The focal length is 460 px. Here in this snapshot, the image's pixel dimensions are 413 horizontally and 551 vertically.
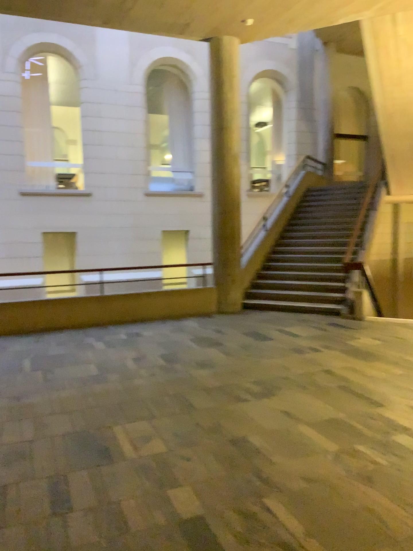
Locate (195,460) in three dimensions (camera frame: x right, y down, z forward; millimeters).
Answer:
(-66, 1270, 3062)

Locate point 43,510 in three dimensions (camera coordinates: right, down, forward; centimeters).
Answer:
(-90, 133, 255)

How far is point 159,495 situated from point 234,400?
5.09 feet

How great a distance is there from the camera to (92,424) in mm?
3658

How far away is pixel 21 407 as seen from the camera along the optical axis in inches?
159

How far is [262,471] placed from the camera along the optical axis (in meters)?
2.91

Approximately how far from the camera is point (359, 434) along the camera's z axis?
11.2 ft

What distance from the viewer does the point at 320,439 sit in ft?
11.0

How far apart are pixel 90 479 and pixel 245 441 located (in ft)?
3.65

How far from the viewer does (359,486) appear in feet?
8.98

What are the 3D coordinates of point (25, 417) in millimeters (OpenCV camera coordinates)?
(-1482, 1221, 3797)

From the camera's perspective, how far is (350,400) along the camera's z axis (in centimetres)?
407

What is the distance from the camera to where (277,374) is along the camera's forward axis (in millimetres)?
4754

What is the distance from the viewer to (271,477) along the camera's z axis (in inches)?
111
